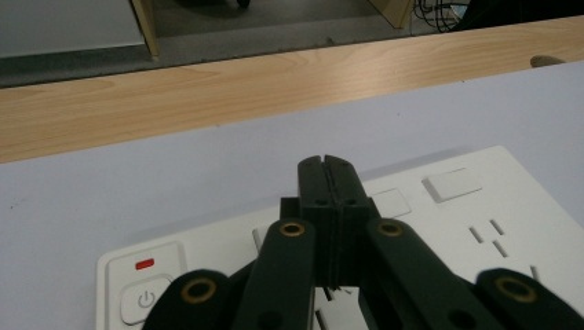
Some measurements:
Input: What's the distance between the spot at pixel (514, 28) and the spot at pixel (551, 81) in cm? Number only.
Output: 14.3
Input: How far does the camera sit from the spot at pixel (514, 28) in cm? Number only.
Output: 35.8
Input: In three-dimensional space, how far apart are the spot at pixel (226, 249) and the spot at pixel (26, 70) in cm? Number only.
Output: 147.8
